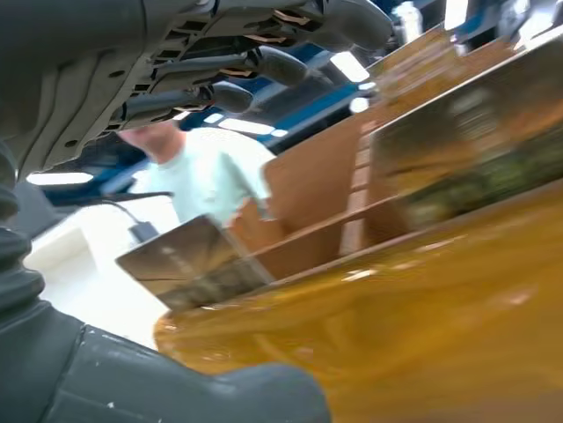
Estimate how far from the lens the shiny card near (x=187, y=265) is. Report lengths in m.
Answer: 0.137 meters
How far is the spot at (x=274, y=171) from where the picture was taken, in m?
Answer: 0.272 meters
